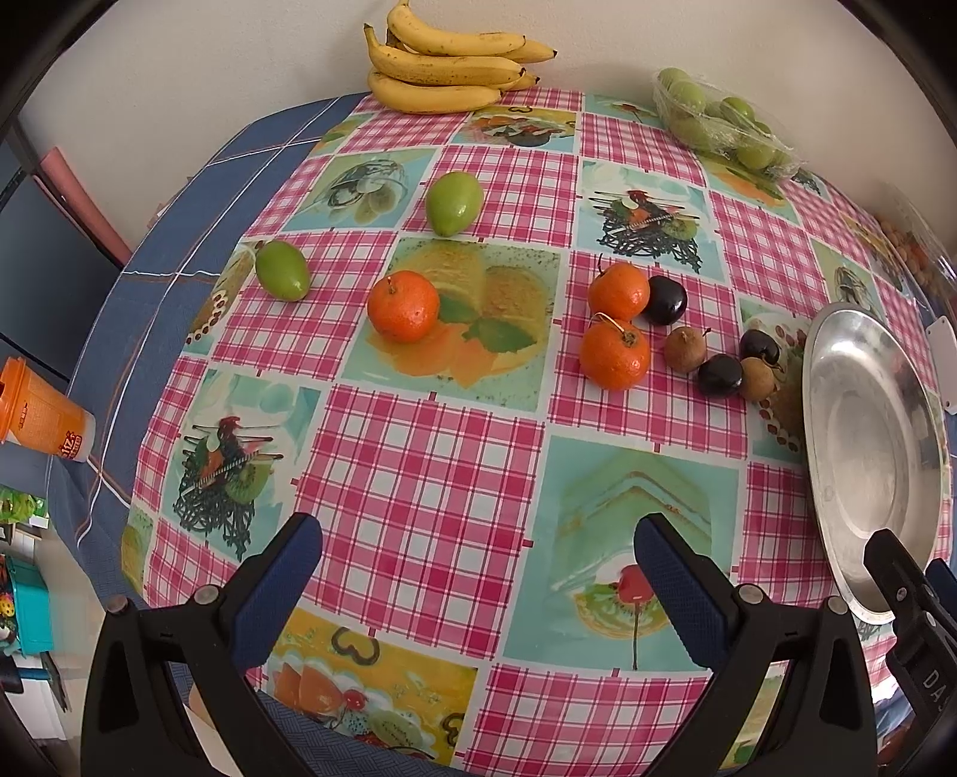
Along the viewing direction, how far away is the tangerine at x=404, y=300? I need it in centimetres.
Around 18.5 centimeters.
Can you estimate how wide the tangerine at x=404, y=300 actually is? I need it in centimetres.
My estimate is 3.9 centimeters.
